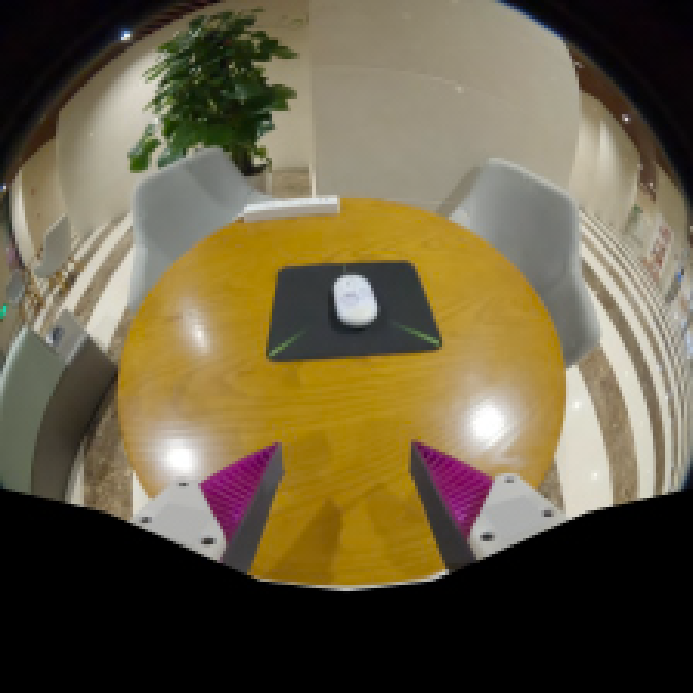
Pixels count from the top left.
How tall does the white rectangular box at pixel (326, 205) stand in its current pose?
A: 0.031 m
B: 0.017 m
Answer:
A
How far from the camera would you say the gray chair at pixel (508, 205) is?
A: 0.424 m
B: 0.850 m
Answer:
B
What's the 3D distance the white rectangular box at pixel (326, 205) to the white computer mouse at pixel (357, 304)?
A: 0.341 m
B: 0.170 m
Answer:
A
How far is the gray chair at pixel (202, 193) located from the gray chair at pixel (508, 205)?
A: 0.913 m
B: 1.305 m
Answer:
B
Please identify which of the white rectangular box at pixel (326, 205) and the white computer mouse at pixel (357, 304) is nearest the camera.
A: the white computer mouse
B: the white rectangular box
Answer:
A
